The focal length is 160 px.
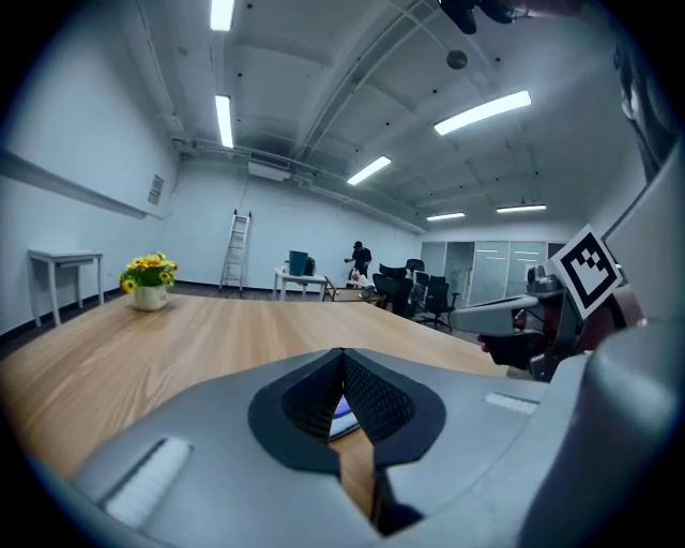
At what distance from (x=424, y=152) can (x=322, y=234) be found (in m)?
3.240

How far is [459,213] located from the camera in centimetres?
392.8

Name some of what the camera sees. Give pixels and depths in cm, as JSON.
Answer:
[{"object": "pack", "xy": [340, 411], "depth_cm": 16.9}]

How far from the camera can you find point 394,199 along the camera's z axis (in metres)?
4.578

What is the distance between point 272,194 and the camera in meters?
3.650

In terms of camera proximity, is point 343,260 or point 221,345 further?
point 343,260

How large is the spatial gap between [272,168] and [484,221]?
6.382 m

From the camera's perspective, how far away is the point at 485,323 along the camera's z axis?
111 millimetres

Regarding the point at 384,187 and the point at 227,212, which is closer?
the point at 227,212

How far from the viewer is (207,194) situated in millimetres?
2879

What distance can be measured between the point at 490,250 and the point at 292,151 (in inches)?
246.70

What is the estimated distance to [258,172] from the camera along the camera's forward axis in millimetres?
3175

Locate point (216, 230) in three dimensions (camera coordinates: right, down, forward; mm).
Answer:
(-2821, -880, 3078)

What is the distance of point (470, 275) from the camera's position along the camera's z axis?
4.464 m

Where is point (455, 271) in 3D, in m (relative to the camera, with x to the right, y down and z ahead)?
(3.964, 0.067, 4.922)

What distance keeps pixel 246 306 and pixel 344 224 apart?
14.312ft

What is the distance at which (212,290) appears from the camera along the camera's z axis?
2.890m
